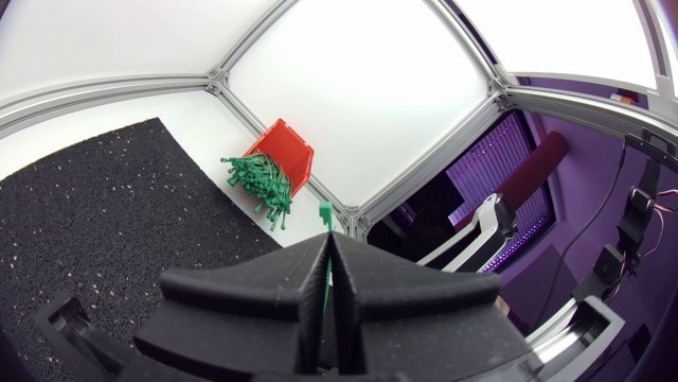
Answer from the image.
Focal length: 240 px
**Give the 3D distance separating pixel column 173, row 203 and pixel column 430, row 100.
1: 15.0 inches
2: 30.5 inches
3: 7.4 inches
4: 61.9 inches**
2

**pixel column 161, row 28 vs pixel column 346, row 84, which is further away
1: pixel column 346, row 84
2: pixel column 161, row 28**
1

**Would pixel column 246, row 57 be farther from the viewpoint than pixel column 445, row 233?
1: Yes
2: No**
2

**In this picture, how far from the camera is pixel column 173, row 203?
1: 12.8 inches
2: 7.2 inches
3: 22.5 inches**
1

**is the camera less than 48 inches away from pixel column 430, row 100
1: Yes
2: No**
1

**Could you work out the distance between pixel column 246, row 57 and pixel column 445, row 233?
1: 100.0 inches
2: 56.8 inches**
2

